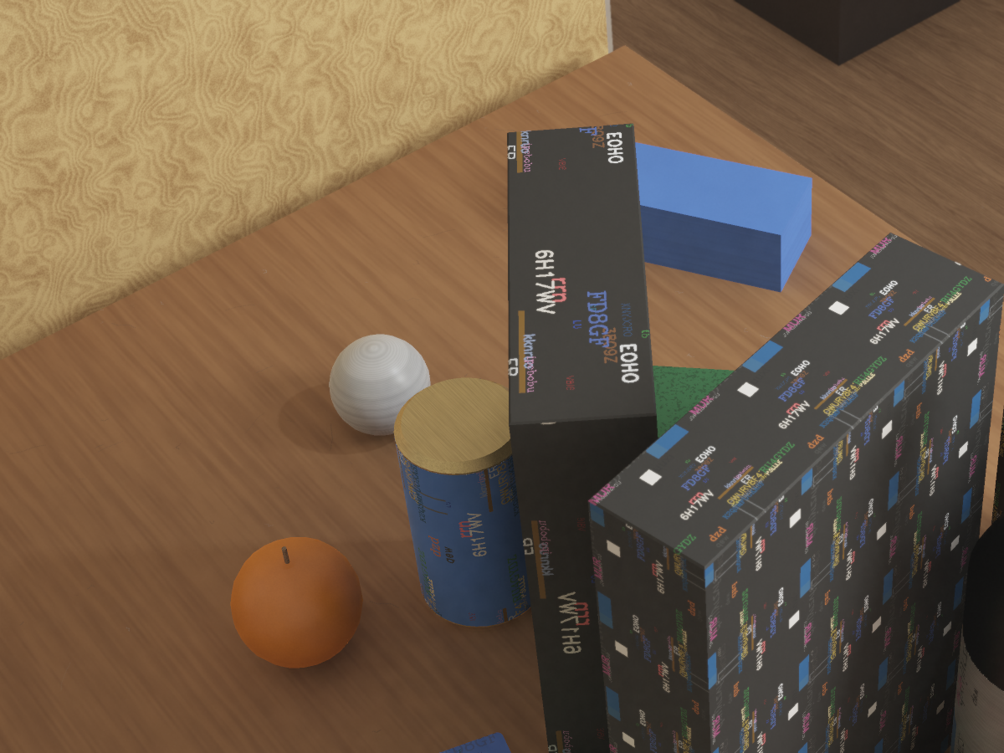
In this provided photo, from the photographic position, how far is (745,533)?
0.727 metres

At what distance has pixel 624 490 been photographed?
29.31 inches

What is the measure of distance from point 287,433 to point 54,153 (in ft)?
0.746

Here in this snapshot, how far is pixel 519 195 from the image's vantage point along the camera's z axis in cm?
90.1

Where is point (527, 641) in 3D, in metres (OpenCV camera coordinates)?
(0.013, 0.135, 1.069)

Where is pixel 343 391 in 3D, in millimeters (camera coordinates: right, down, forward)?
(-87, 9, 1155)

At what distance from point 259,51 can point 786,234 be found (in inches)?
13.68

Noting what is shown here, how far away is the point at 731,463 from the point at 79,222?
2.141 ft

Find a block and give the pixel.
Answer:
(722, 217)

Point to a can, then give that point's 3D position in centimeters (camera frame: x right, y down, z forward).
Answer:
(463,501), at (-1.8, 6.0, 100.8)

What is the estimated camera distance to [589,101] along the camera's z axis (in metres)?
1.400

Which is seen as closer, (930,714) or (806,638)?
(806,638)

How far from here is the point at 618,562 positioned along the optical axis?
2.471 ft

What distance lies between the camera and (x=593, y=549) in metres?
0.760

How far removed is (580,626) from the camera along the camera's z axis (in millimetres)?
883

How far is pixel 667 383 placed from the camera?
1160mm

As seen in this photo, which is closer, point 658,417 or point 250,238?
point 658,417

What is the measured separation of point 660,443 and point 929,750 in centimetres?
30.2

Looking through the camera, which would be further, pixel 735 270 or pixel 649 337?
pixel 735 270
